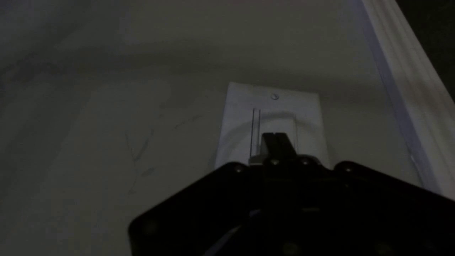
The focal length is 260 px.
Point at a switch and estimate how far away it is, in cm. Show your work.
Location: (274, 121)
Edge pixels: (221, 125), (323, 123)
Size in the image = √((323 - 221)² + (125 - 123)²) = 102 px
Actual size ≈ 8.5 cm
Distance = focal length × actual size / size in the image = 260 × 8.5 / 102 = 21.7 cm
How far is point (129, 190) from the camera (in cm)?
17.1
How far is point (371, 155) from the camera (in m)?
0.203
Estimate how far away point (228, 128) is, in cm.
20.5
